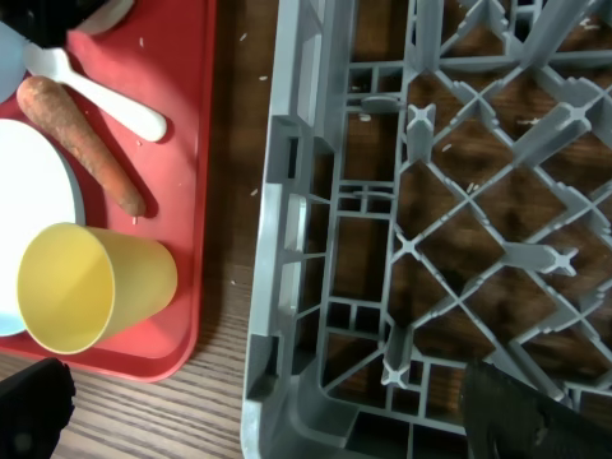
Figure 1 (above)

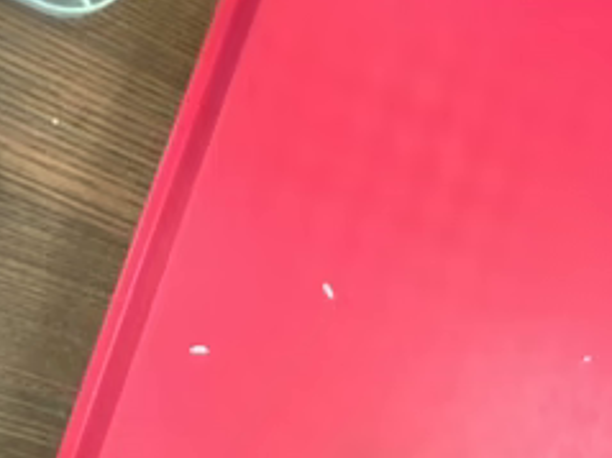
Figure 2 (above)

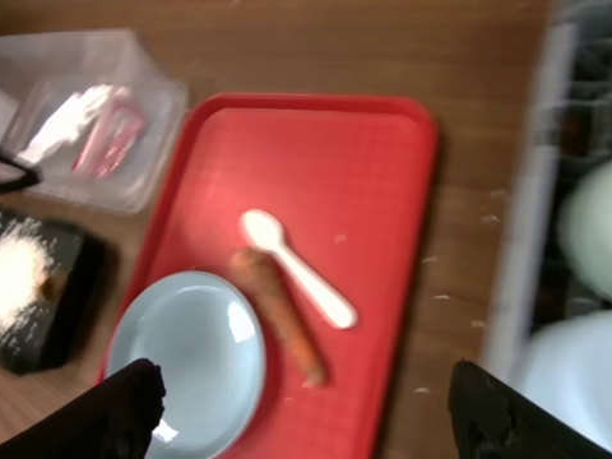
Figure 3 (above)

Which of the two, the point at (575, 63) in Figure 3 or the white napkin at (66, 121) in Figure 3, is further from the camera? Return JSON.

{"estimate": "white napkin at (66, 121) in Figure 3"}

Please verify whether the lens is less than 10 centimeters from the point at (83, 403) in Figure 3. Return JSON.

{"estimate": true}

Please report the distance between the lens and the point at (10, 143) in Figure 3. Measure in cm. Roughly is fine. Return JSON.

{"estimate_cm": 62}

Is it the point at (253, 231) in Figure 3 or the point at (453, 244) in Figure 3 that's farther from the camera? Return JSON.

{"estimate": "point at (253, 231) in Figure 3"}

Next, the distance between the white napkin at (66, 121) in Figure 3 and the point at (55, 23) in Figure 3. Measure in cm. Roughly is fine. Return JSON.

{"estimate_cm": 28}

